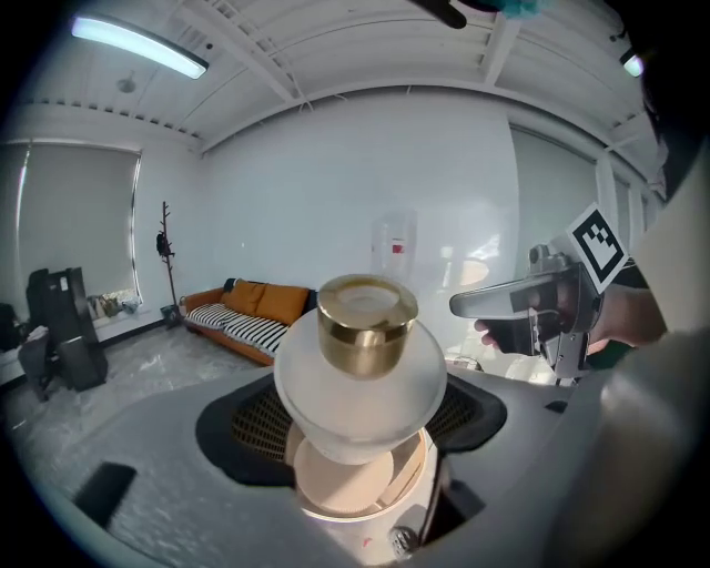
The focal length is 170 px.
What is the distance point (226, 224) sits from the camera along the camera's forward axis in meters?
1.891

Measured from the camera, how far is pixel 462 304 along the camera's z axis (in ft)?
0.508

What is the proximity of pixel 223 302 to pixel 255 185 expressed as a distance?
4.859 ft

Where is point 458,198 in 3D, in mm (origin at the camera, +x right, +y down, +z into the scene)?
(872, -707, 1193)

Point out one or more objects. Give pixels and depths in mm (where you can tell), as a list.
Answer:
- orange sofa [242, 312]: 1594 mm
- jar [361, 392]
- gold cap [366, 323]

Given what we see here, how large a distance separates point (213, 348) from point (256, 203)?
1.747 metres

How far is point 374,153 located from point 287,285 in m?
1.586

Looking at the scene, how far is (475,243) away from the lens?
4.027 ft

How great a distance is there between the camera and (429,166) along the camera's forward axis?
3.937 feet

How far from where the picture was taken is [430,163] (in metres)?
1.191

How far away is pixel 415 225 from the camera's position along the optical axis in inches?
52.54

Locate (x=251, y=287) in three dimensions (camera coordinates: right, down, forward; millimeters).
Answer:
(-1162, 67, 1708)

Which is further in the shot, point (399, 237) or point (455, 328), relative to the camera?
point (455, 328)

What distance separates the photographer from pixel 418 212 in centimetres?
130.7

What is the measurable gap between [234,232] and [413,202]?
2.142 m

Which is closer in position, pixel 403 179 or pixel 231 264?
pixel 403 179

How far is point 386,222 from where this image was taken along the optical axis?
1.153 m

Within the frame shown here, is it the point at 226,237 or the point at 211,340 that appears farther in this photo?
the point at 226,237
